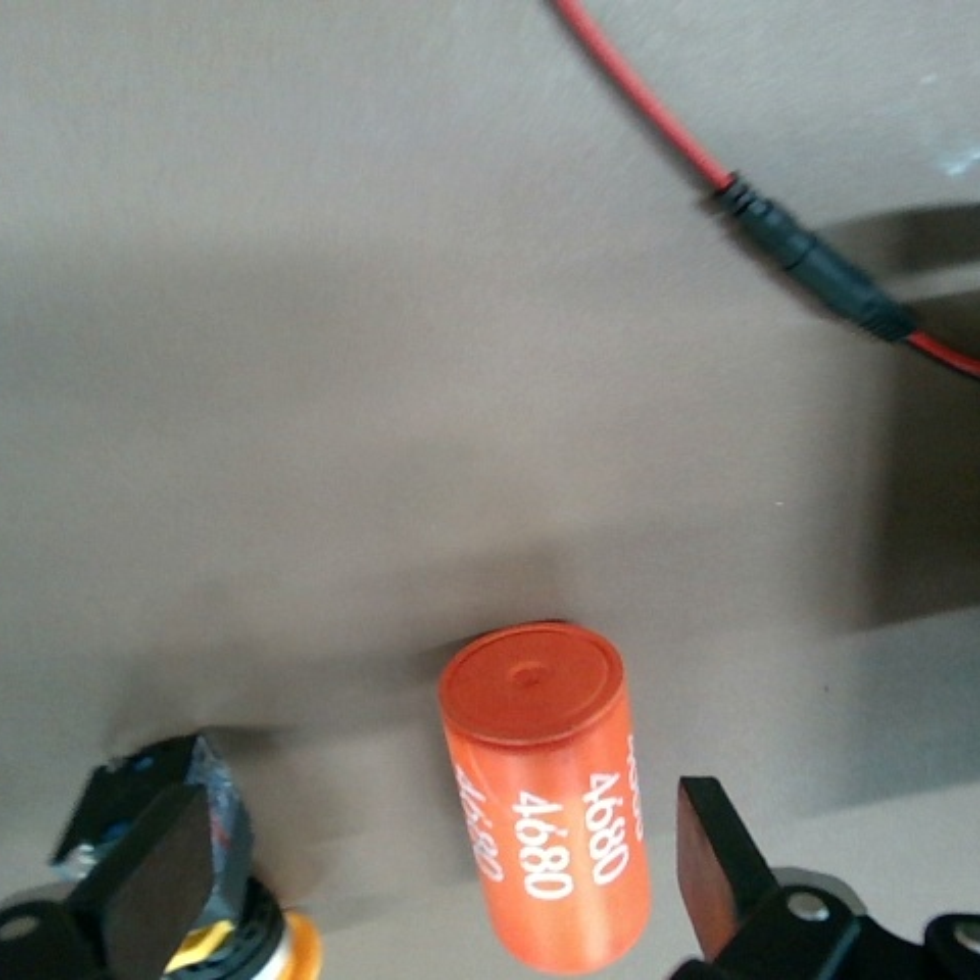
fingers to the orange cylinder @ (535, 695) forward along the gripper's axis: 2.5 cm.
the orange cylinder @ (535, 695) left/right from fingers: 1.9 cm right.
